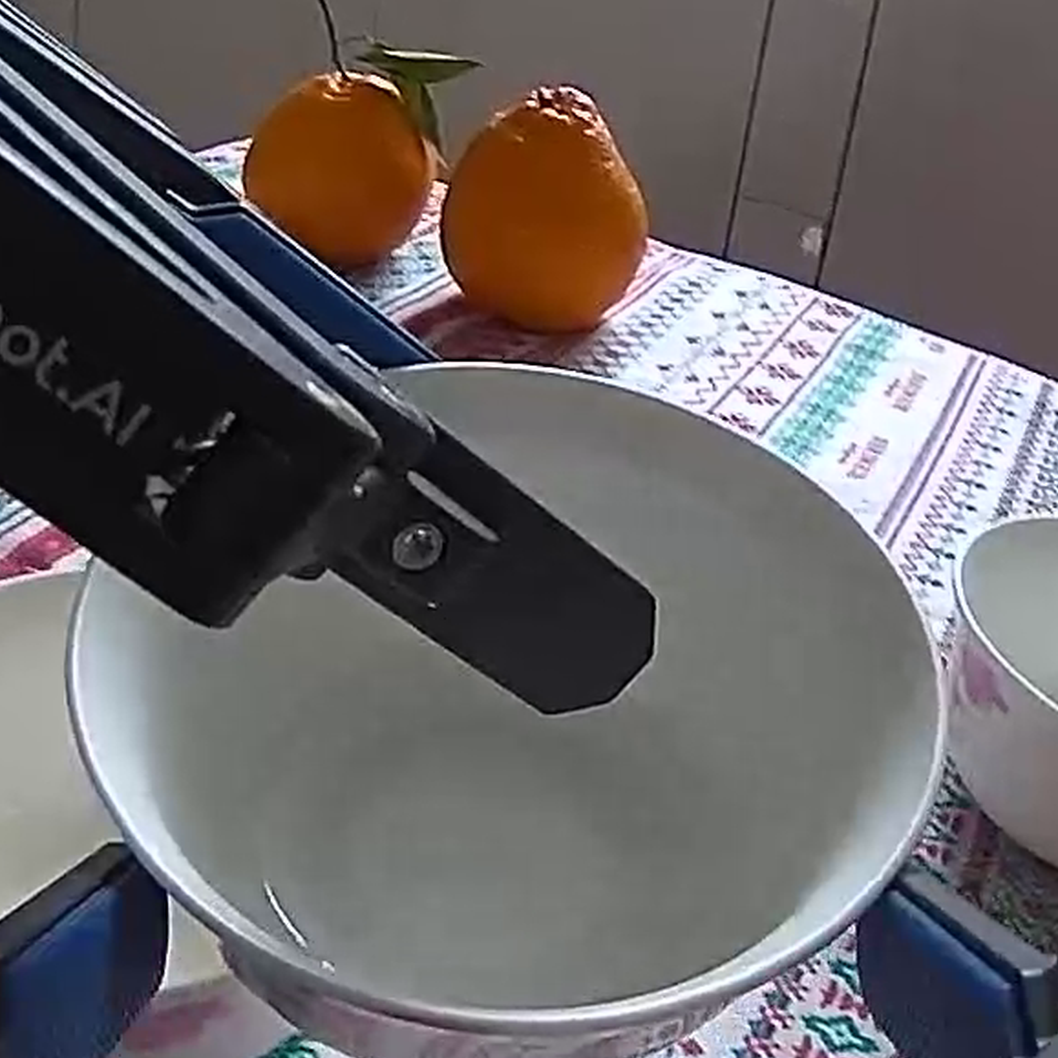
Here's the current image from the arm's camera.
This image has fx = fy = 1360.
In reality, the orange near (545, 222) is 8 centimeters wide.
